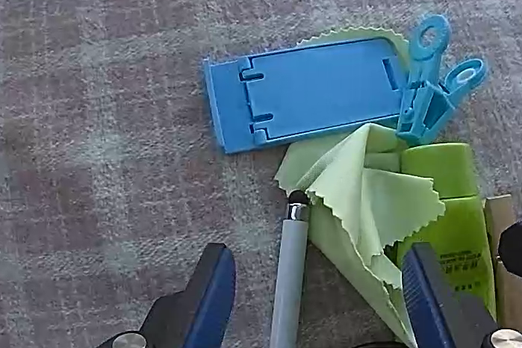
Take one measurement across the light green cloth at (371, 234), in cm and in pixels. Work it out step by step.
Actual size ≈ 4.2 cm
Edges: (332, 263), (434, 191)
Size in the image = √((434 − 332)² + (263 − 191)²) = 125 px
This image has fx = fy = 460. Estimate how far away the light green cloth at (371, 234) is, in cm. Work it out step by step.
Distance = focal length × actual size ÷ size in the image = 460 × 4.2 ÷ 125 = 15.5 cm
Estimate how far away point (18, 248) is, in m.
0.138
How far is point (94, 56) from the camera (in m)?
0.164
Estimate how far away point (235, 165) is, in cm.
16.4
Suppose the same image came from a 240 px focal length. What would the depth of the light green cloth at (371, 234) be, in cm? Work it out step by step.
Distance = focal length × actual size ÷ size in the image = 240 × 4.2 ÷ 125 = 8.1 cm
